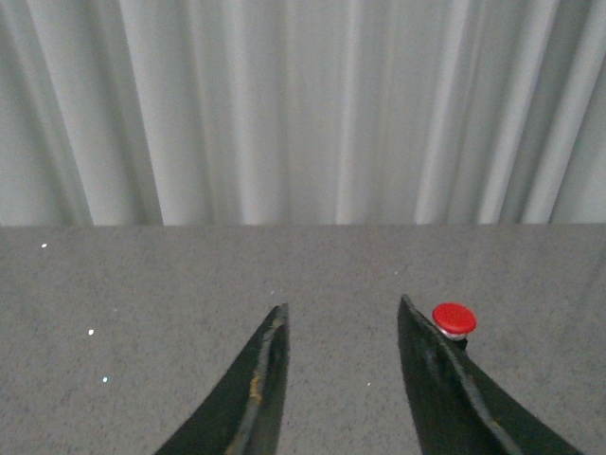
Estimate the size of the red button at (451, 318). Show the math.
Physical size: about 3.7 cm
Endpoints: (434, 318), (475, 318)
Size in the image = 475 - 434 = 41 px
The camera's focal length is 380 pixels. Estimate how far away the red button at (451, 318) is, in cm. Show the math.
Depth = focal length * physical size / size in the image = 380 * 3.7 / 41 = 34.3 cm
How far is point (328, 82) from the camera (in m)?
0.556
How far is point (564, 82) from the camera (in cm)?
55.3
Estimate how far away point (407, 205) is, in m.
0.648
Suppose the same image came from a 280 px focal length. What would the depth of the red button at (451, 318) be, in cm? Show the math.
Depth = focal length * physical size / size in the image = 280 * 3.7 / 41 = 25.3 cm
